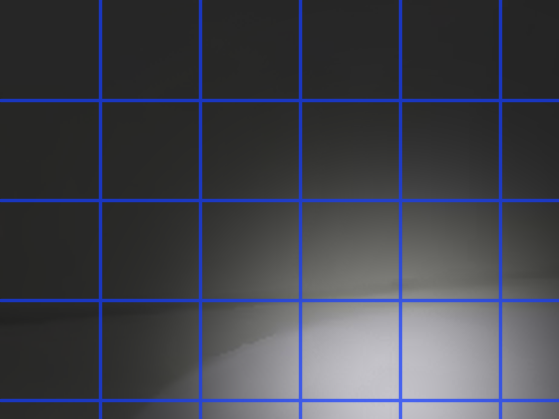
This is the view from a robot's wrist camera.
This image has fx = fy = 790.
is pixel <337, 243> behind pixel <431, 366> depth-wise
Yes.
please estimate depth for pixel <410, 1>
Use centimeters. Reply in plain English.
Its depth is about 66 centimeters.
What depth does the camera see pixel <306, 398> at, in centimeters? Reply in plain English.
About 46 centimeters from the camera.
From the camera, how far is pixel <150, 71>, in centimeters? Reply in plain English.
About 69 centimeters.
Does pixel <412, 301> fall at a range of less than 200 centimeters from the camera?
Yes.
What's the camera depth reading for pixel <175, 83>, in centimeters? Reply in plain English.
69 centimeters from the camera.
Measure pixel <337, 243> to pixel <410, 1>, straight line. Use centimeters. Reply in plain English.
22 centimeters
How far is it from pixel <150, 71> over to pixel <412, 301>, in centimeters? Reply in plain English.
It comes to 29 centimeters.
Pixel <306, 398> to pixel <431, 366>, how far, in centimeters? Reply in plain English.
About 8 centimeters.
